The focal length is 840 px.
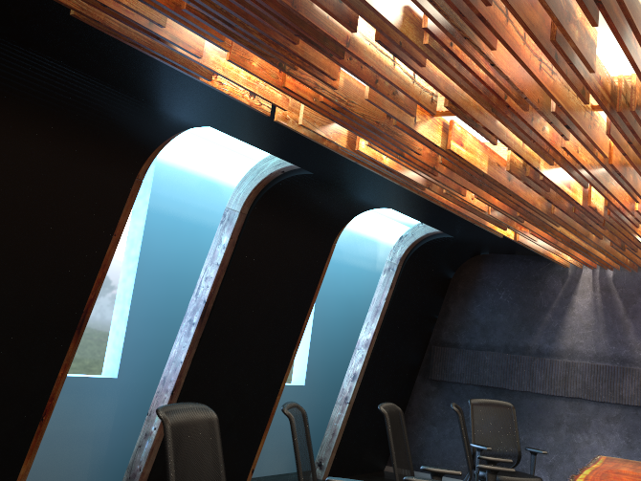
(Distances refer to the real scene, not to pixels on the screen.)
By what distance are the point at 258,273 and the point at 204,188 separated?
1.42 meters

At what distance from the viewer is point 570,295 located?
10937 mm

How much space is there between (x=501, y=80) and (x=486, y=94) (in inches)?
8.7

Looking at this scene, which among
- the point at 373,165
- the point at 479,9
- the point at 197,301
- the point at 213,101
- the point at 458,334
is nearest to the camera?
the point at 479,9

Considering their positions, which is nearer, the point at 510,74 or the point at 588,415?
the point at 510,74

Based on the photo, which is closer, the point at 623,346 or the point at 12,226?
the point at 12,226

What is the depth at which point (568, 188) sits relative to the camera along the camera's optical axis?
6.41 metres

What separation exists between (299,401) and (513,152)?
6293 millimetres

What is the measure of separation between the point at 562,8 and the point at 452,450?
9034mm

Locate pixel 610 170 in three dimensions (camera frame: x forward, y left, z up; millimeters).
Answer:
(5522, -1952, 465)

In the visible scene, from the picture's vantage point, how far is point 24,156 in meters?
5.67

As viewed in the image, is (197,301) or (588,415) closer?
(197,301)

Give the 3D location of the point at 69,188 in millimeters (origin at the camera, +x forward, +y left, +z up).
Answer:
(6051, 1771, 374)

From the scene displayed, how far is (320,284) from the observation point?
914 cm

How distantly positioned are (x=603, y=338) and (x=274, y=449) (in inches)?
170

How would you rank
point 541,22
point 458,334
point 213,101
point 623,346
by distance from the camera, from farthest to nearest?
point 458,334
point 623,346
point 213,101
point 541,22

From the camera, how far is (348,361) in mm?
11916

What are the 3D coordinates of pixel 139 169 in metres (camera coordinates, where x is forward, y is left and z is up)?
(6.50, 1.38, 0.55)

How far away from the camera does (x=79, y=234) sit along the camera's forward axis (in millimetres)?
6265

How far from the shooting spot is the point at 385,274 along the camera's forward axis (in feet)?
34.6

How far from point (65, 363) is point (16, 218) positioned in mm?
1348

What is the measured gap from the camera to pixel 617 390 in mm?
10436

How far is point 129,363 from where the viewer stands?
830cm
